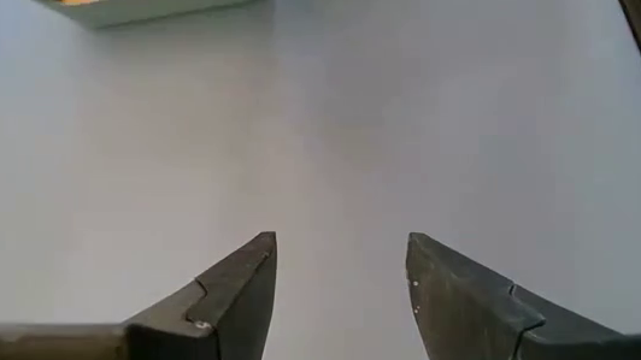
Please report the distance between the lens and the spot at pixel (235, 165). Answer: 29.6 centimeters
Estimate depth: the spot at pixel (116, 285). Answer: 28.9 centimeters
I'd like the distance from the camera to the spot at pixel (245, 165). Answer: 29.5 centimeters
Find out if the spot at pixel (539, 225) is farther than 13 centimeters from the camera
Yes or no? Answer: yes
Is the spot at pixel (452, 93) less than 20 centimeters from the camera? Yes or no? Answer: no
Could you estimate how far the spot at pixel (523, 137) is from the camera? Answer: 28.2 centimeters
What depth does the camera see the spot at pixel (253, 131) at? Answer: 29.8 centimeters
